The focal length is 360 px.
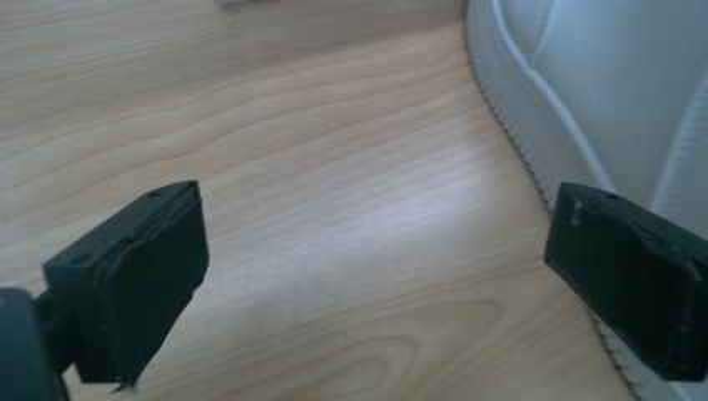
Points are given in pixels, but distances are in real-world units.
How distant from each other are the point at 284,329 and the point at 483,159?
4.60 inches

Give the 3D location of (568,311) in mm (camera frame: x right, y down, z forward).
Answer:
(86, 44, 144)

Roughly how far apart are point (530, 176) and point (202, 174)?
0.149m

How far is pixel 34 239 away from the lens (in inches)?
5.48

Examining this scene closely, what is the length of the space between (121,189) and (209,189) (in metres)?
0.036

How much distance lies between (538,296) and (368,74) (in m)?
0.132

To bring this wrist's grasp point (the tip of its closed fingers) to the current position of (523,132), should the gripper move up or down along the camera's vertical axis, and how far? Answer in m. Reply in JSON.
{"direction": "up", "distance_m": 0.034}

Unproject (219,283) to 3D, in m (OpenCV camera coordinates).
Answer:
(-0.051, 0.031, 0.138)

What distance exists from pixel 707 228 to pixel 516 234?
62 millimetres

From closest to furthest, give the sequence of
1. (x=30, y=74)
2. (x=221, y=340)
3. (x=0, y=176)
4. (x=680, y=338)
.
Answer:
(x=680, y=338)
(x=221, y=340)
(x=0, y=176)
(x=30, y=74)

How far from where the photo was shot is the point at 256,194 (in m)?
0.155

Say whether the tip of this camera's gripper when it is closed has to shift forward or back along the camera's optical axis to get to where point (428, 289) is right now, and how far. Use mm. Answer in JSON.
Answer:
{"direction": "forward", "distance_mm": 31}

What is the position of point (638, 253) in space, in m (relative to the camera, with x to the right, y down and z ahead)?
(0.054, 0.010, 0.069)

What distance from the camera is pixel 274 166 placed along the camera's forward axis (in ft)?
0.531

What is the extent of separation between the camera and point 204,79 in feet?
0.591

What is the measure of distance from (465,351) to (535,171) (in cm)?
8.8

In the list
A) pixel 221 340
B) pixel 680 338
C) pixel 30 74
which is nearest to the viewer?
pixel 680 338

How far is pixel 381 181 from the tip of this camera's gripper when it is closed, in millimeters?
52

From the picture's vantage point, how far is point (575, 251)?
0.275 ft

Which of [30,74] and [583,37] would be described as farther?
[30,74]

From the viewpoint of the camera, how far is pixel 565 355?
13.6 cm

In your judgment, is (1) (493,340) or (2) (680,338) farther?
(1) (493,340)

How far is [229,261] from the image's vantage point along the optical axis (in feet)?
0.465

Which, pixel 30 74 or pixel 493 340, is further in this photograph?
pixel 30 74

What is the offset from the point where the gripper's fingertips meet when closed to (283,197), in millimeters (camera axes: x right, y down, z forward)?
(-40, -3, 44)

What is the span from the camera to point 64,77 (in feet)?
0.569

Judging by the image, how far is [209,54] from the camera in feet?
0.615
